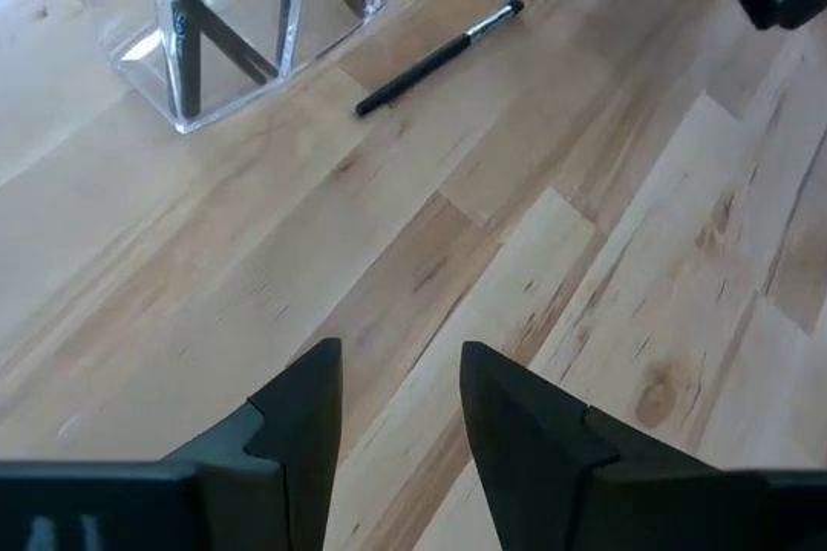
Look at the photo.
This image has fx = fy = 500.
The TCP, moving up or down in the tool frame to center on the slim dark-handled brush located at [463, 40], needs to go 87 millimeters up.
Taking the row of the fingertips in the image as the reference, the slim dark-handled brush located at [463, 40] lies above it.
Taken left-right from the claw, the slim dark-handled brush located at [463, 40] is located 43 millimeters to the right.
